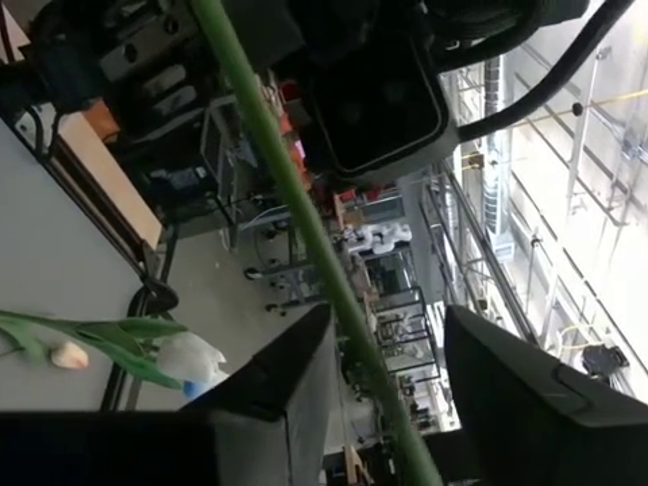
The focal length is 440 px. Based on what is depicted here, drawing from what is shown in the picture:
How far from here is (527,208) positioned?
4662 mm

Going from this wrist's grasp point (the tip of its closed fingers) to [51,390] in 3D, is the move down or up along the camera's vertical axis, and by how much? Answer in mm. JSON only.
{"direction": "down", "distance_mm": 170}

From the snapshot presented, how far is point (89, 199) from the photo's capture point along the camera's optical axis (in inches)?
28.42

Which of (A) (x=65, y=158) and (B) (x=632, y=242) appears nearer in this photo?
(A) (x=65, y=158)

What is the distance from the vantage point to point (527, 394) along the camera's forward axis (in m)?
0.064

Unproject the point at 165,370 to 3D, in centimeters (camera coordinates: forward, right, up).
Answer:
(32.2, -11.5, -9.3)

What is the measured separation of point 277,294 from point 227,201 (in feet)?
8.070

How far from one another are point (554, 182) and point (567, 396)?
463.7cm

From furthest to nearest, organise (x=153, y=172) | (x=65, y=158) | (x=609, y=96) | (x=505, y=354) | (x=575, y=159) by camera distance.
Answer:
(x=575, y=159) > (x=609, y=96) > (x=153, y=172) > (x=65, y=158) > (x=505, y=354)

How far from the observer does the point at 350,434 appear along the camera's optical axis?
6637mm

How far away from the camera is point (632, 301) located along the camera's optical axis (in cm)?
353.0

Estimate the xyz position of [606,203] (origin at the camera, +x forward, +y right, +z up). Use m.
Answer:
(3.573, 2.410, 0.339)

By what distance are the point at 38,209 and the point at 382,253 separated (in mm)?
3571

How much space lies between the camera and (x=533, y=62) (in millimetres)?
4103

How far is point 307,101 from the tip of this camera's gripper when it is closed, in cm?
10.5

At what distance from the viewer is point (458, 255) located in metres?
5.407

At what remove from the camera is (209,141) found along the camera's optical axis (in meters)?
2.397

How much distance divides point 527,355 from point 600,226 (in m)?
4.332

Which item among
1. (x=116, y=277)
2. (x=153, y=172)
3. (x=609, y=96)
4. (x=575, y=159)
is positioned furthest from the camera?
(x=575, y=159)

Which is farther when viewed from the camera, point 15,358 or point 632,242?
point 632,242

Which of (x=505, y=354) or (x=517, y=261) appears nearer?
(x=505, y=354)

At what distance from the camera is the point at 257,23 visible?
5.28 inches

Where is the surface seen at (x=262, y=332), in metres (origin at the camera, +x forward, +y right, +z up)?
(4.115, -0.568, -0.841)

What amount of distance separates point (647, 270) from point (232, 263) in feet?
11.078

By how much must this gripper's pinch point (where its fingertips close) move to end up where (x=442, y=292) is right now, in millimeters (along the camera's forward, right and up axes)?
(5385, 1495, -611)

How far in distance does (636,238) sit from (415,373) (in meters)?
3.454

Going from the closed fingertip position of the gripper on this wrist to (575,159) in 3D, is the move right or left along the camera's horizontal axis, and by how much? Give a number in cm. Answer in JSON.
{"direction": "right", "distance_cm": 222.5}
